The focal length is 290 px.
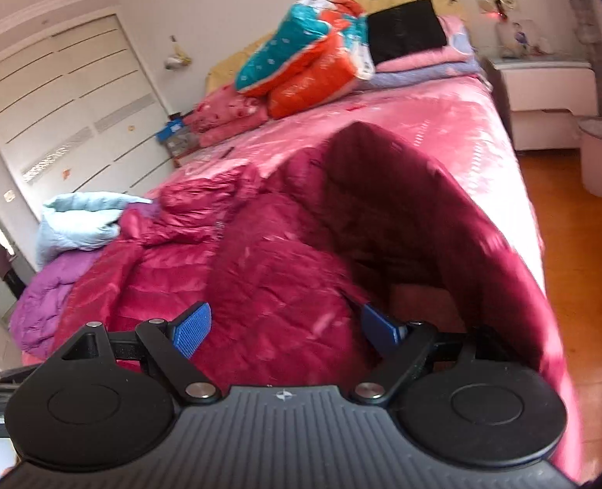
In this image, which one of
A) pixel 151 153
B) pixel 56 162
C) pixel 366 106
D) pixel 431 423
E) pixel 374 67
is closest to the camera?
pixel 431 423

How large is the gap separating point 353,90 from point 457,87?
436mm

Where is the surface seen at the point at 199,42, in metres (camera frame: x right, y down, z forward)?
(-0.708, -1.430, 1.575)

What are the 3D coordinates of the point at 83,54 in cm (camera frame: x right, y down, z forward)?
(-185.9, -164.0, 150.6)

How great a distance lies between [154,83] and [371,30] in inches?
80.40

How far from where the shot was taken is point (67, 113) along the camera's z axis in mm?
1524

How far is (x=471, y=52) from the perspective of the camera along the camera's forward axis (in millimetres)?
665

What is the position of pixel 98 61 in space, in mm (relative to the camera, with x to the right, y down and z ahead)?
(-1743, -1584, 1638)

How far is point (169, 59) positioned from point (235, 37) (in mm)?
663

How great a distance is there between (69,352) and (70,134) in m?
2.46

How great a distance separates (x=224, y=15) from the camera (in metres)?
1.36

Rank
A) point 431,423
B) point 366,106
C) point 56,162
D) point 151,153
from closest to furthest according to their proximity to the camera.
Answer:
point 431,423
point 366,106
point 56,162
point 151,153

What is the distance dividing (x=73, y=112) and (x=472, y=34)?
8.458ft

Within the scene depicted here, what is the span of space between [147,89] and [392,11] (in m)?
2.24

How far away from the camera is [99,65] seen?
165.8 cm

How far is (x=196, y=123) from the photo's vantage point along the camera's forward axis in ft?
4.69

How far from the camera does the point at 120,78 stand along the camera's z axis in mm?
1847

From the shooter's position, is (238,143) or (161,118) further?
(161,118)

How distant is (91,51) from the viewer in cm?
155.7

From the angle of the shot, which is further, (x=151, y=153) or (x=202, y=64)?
(x=151, y=153)

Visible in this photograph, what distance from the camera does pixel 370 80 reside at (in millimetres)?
852

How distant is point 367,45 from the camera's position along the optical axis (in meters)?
0.81

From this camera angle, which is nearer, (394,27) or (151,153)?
(394,27)
